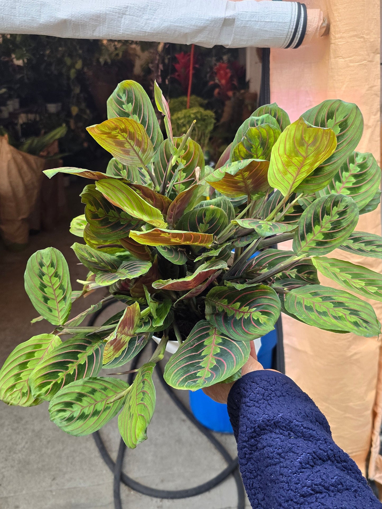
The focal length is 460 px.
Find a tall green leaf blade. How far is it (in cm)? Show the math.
Pixel: (344, 135)
Edge pixels: (318, 190), (344, 101)
Span in the image = √((344 − 318)² + (190 − 101)²) = 93 px
Actual span ≈ 12.3 cm
Distance = focal length × actual span / span in the image = 460 × 12.3 / 93 = 60.8 cm
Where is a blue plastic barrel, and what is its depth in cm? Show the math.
Pixel: (219, 410)
Edge pixels: (201, 423), (276, 333)
Span in the image = √((276 − 201)² + (423 − 333)²) = 117 px
Actual span ≈ 35.9 cm
Distance = focal length × actual span / span in the image = 460 × 35.9 / 117 = 141.1 cm
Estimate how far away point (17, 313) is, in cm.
167.5
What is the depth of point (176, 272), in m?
0.720
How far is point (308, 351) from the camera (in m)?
1.212
